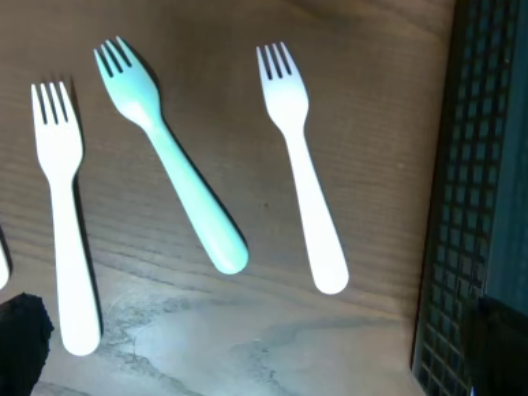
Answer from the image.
Which side of the white fork at pixel (57, 141) would you tap to send it away from the middle of the picture, right or left? Answer: right
Which way should the white fork at pixel (57, 141) slide to get closer to the centre of the photo, left or right? Answer: right
